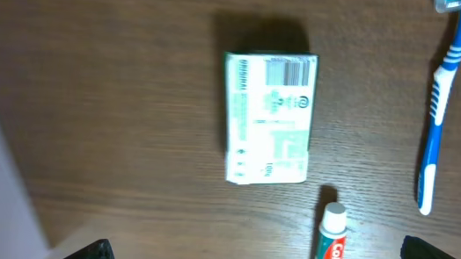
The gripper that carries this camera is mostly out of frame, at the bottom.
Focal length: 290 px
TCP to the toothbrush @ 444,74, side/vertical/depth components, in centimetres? right by 12.7 centimeters; up by 4.0 centimeters; forward by 11.8 centimeters
